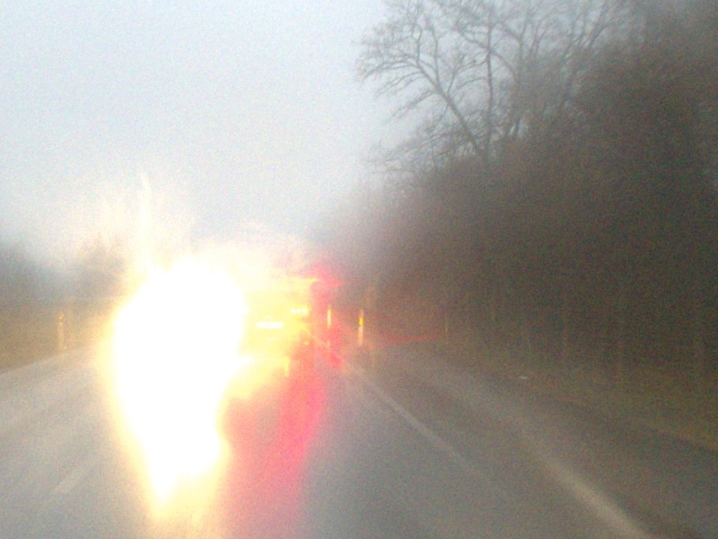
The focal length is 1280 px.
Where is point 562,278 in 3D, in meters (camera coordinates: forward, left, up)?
(30.40, -4.80, -0.21)

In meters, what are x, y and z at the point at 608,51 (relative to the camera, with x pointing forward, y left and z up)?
(28.65, -5.51, 4.60)

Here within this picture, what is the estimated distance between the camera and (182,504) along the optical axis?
9134mm

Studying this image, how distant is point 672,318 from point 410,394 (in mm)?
8682

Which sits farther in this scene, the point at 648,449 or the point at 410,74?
the point at 410,74

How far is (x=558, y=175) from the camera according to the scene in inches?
1027

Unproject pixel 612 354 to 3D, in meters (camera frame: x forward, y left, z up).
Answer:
(30.29, -5.95, -1.90)

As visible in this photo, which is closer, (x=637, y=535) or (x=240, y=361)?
(x=637, y=535)

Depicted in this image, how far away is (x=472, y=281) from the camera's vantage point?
46.1 m

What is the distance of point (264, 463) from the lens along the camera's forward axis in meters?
23.5

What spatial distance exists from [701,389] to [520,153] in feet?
22.3

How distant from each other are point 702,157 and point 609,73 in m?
5.46

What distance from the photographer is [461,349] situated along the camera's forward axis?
122 ft

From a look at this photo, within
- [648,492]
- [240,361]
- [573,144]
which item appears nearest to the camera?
[648,492]

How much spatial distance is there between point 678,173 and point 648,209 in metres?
4.15

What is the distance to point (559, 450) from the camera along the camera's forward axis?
43.8 ft

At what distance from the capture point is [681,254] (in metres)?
23.4

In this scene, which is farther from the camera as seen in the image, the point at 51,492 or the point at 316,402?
the point at 316,402

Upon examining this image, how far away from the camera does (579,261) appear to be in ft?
102

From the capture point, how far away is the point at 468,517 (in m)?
8.86

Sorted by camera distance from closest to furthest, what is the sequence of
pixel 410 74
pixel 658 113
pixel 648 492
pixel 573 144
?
pixel 648 492 < pixel 658 113 < pixel 573 144 < pixel 410 74

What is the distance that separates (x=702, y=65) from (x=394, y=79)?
21.7 m

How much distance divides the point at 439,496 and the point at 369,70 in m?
30.9
